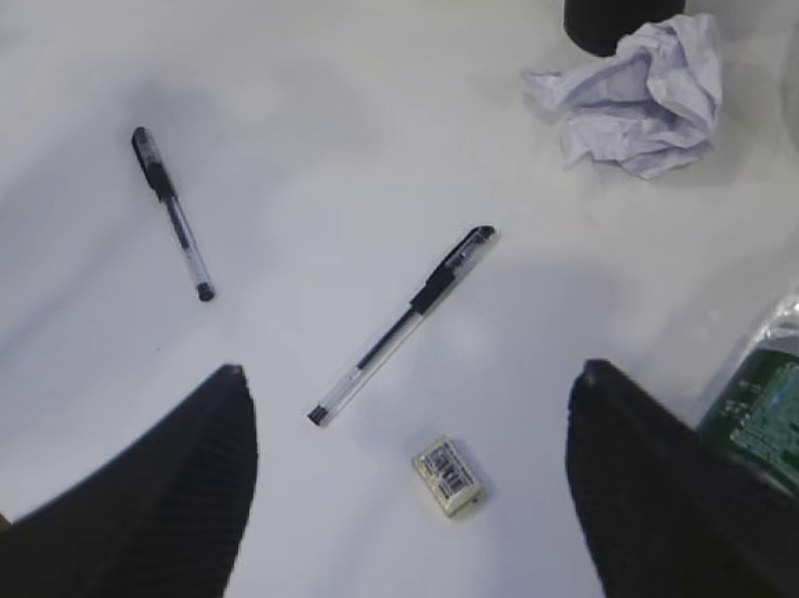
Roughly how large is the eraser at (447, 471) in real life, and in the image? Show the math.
Actual size ≈ 3.3 cm
Edge pixels: (431, 446), (470, 505)
Apparent size = √((470 - 431)² + (505 - 446)²) = 71 px
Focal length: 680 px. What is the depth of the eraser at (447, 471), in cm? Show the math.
Depth = focal length · actual size / apparent size = 680 · 3.3 / 71 = 31.6 cm
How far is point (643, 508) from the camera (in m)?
0.087
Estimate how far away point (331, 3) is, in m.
0.537
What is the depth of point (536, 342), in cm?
37.4
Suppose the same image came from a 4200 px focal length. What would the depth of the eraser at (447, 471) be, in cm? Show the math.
Depth = focal length · actual size / apparent size = 4200 · 3.3 / 71 = 195.2 cm
